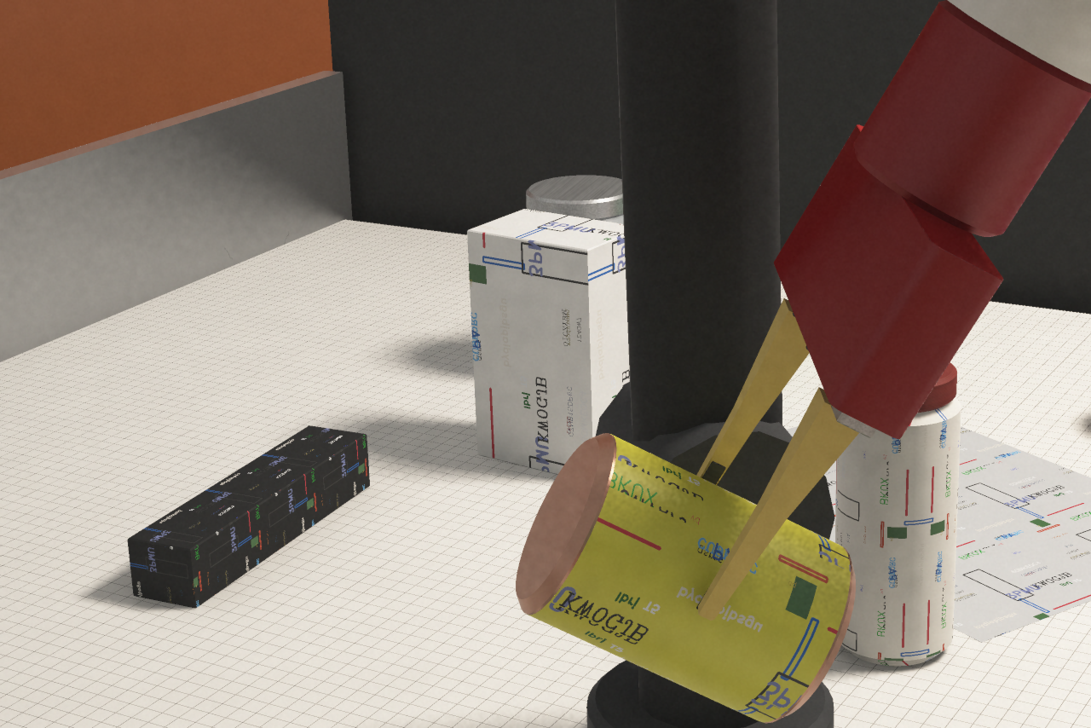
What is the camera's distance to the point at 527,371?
128.0cm

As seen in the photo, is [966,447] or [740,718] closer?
[740,718]

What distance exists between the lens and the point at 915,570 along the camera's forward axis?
1011 millimetres

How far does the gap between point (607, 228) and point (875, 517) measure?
0.333m

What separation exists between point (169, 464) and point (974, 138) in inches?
30.20

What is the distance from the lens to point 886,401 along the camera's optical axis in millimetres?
669

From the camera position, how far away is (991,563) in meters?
1.144

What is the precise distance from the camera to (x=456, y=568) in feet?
3.815

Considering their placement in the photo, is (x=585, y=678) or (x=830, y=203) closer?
(x=830, y=203)

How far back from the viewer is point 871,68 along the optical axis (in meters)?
1.616

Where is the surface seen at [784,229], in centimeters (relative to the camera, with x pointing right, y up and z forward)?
(19.8, 11.1, 169.8)

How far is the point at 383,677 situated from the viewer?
3.416 feet

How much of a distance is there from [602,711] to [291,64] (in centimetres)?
381.6

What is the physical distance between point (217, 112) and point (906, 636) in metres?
0.901

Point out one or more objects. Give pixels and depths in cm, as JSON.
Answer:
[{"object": "jar", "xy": [903, 532], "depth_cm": 100.3}, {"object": "can", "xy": [655, 567], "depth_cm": 73.4}]

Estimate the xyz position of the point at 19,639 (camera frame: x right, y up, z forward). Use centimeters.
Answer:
(-28.2, -14.8, 109.5)

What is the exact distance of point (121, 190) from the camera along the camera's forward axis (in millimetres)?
1628

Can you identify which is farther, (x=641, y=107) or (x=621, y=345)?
(x=621, y=345)
